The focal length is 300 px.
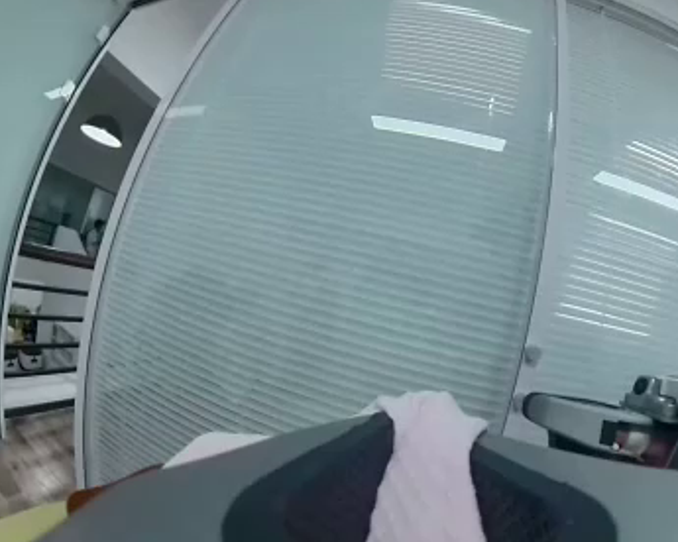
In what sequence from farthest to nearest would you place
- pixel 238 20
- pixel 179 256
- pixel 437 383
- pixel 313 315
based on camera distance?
1. pixel 238 20
2. pixel 179 256
3. pixel 313 315
4. pixel 437 383

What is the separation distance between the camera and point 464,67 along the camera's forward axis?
64.6 cm

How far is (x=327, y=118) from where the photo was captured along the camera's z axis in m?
0.710

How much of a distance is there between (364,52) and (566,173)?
2.086 ft

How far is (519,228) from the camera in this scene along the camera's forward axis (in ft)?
1.818

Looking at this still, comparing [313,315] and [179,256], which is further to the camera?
[179,256]

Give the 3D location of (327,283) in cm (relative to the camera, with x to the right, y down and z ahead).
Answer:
(-2.6, 2.7, 64.2)

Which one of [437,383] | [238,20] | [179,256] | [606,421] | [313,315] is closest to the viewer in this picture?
[606,421]

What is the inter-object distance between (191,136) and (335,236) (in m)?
0.548

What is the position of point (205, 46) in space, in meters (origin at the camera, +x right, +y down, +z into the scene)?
(-0.497, -0.765, 0.876)

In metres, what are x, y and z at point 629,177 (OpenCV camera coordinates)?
(0.712, -0.246, 0.497)

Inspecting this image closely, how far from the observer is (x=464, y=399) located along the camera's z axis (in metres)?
0.533

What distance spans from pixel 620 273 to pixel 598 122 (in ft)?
1.357

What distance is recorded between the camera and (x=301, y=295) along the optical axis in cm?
65.2

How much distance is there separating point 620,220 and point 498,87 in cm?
46.2

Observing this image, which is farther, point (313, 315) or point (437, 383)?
point (313, 315)

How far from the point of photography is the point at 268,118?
2.469 ft

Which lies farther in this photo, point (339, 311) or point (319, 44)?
point (319, 44)

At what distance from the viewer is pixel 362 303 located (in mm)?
617

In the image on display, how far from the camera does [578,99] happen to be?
1.815 feet

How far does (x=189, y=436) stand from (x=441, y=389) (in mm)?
623

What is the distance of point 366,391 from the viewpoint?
0.587m

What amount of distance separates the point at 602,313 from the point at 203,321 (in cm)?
92.2
